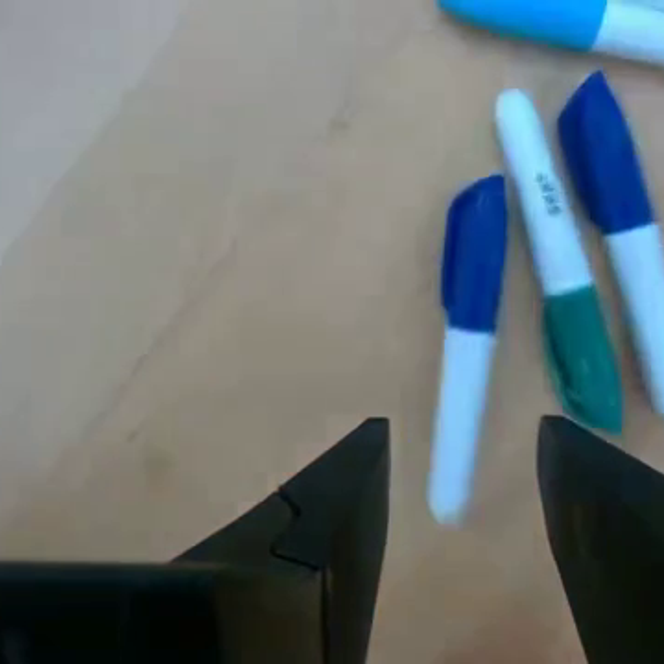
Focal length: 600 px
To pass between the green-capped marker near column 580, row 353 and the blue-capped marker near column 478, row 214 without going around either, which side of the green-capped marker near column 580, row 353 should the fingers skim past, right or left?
left
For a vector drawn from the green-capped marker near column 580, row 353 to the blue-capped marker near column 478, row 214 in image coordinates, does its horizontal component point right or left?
left
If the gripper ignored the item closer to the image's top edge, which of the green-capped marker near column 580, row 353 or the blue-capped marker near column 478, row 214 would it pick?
the green-capped marker
